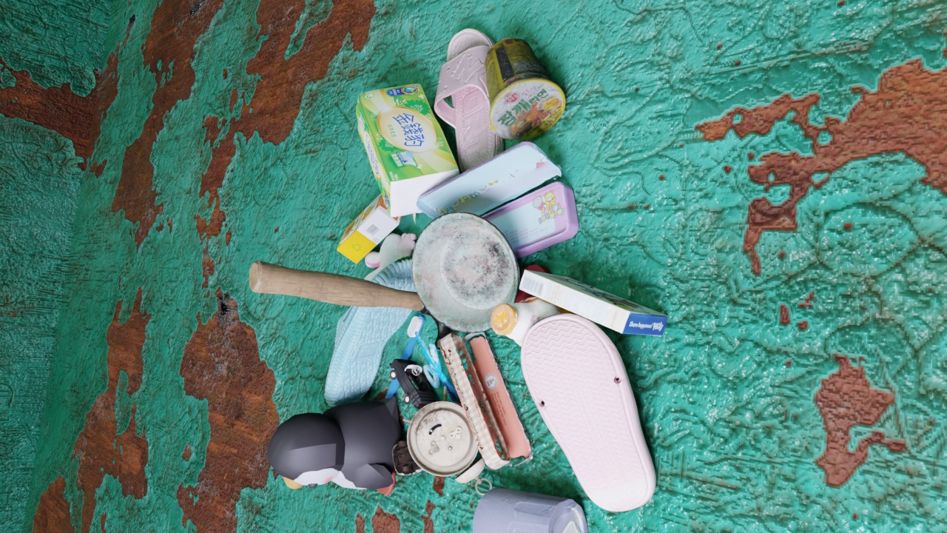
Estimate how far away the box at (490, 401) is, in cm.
85.5
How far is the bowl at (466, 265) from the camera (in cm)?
87.9
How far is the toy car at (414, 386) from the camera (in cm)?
97.2
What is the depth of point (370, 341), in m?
0.984
